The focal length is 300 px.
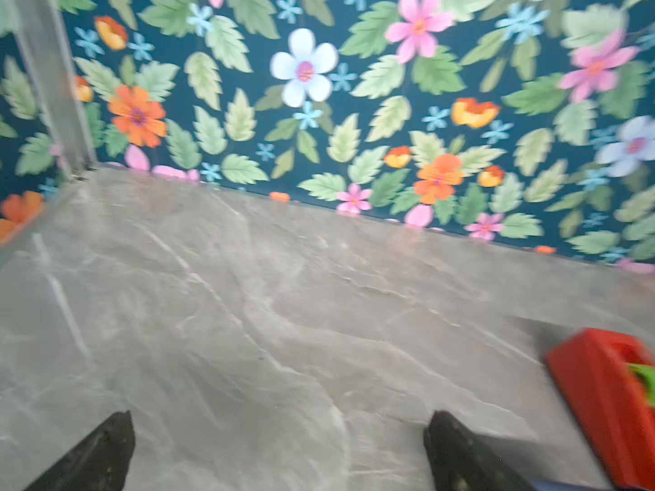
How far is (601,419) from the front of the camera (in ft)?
1.113

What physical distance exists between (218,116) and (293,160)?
0.444ft

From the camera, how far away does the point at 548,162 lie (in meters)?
0.541

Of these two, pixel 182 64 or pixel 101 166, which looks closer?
pixel 182 64

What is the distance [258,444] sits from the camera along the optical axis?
9.74 inches

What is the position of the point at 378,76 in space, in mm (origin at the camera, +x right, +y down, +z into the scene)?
(67, -221, 447)

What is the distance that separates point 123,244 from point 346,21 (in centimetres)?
39.3

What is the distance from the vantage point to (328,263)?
434mm

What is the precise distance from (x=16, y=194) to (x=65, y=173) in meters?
0.100

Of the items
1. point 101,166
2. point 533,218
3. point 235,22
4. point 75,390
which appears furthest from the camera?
point 533,218

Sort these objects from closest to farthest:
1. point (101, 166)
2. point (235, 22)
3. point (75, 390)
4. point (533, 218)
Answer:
point (75, 390)
point (235, 22)
point (101, 166)
point (533, 218)

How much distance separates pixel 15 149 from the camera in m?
0.363

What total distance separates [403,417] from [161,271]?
12.12 inches

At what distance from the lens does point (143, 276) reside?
33.1 centimetres

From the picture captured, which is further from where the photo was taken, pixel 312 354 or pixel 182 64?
pixel 182 64

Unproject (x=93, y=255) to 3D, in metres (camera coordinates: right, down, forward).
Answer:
(-0.287, 0.011, 0.331)

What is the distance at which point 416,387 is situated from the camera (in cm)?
33.4

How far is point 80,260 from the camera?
0.320 m

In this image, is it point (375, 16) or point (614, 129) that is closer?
point (375, 16)

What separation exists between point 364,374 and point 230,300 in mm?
168

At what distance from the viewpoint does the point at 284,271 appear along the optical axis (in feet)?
1.309

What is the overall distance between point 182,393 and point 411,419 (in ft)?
0.725

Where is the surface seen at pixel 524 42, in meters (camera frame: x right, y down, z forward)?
(0.247, -0.242, 0.439)
